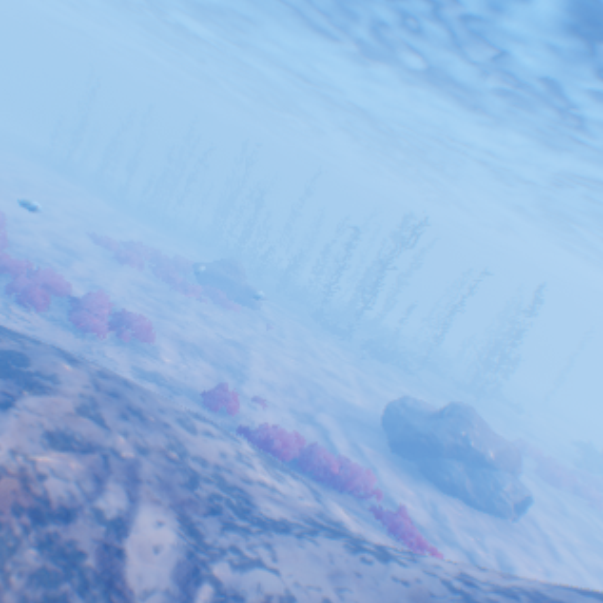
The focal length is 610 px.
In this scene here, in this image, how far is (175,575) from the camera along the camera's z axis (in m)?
5.62

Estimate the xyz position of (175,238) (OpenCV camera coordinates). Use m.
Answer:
(-8.94, -4.31, 41.68)

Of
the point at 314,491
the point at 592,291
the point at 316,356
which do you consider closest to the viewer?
the point at 314,491

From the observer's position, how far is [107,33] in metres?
59.4

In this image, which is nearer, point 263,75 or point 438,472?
point 438,472

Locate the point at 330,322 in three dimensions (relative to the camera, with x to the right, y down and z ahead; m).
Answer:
(1.57, 1.41, 39.53)

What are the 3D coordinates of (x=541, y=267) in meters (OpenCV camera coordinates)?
(29.96, -4.21, 82.36)

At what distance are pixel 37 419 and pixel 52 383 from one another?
0.98 meters

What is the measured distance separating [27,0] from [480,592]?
7503 cm

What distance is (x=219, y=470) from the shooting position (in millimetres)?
8454

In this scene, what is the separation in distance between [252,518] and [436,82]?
23.9 m

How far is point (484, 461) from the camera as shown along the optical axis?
19.5 metres

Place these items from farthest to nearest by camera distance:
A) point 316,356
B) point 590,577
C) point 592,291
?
point 592,291 → point 316,356 → point 590,577

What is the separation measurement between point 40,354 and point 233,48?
116 feet

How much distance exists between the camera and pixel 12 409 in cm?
637

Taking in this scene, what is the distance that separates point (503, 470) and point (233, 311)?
13.4 metres

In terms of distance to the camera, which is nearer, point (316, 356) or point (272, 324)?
point (316, 356)

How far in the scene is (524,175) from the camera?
3653 centimetres

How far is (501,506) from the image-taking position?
1834 centimetres

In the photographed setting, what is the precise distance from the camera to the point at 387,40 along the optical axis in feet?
80.9

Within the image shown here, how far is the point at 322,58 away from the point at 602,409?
69.6 metres

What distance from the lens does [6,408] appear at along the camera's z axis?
20.8ft

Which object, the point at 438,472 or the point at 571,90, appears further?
the point at 571,90
